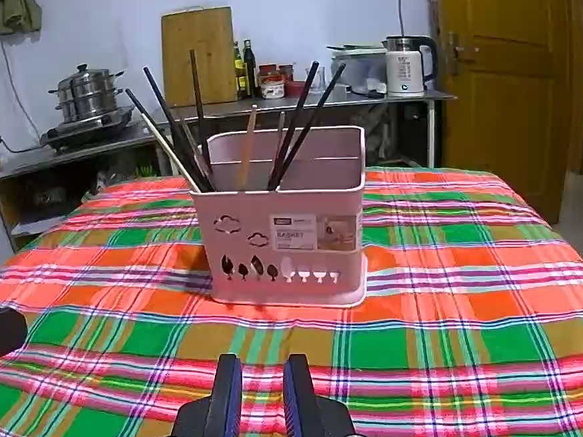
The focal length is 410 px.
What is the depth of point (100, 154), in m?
1.35
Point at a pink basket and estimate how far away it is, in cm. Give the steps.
Pixel: (285, 246)
Edge pixels: (198, 218), (360, 216)
Size in pixels = √((360 - 198)² + (218 - 216)²) = 162 px
Actual size ≈ 13.9 cm
Depth = focal length × actual size / size in pixels = 410 × 13.9 / 162 = 35.2 cm
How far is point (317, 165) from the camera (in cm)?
34.8
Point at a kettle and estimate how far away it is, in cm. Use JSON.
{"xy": [407, 78], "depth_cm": 134.9}
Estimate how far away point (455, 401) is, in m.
0.25
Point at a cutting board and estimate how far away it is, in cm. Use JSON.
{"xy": [203, 30], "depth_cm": 156.0}
